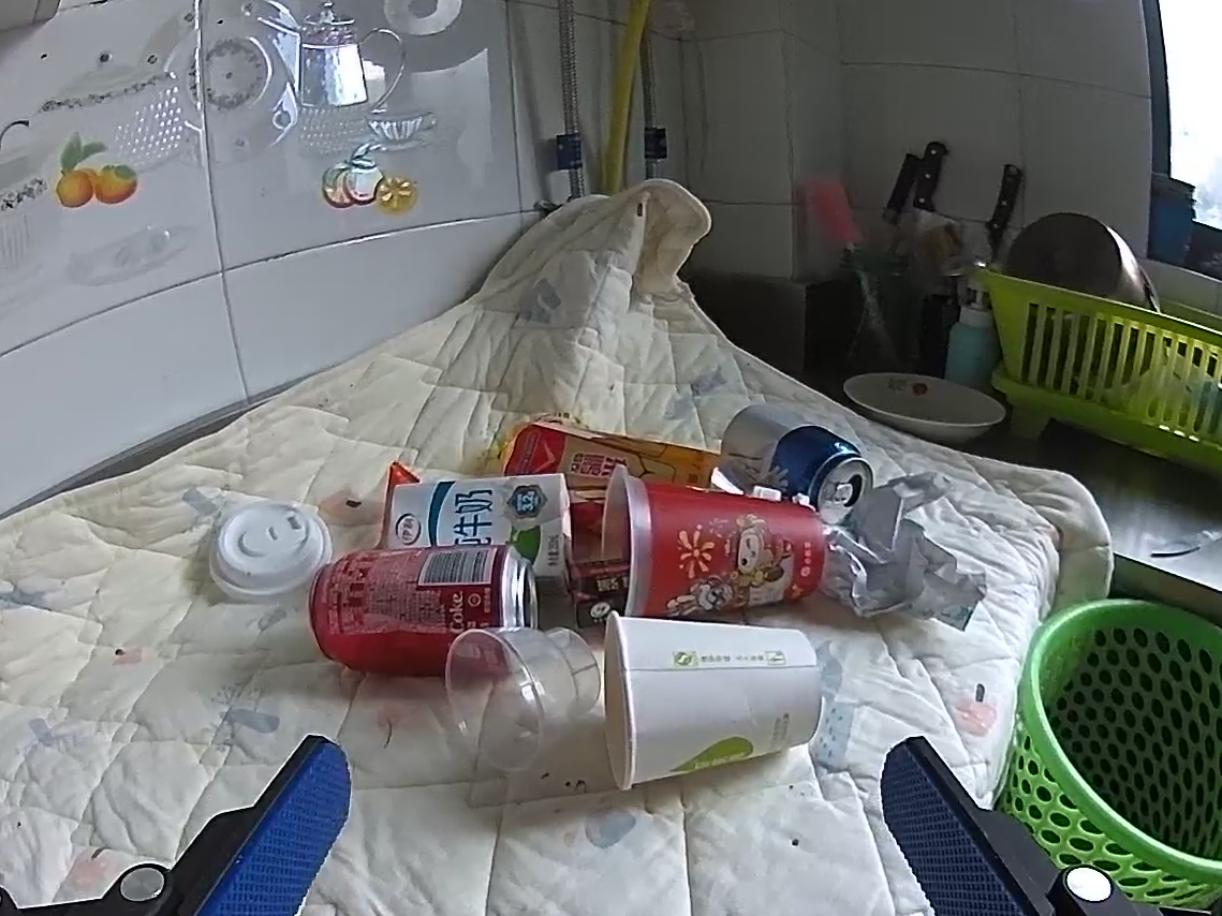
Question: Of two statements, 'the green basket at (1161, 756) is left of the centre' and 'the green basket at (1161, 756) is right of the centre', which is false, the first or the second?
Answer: the first

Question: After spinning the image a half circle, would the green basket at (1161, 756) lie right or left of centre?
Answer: left

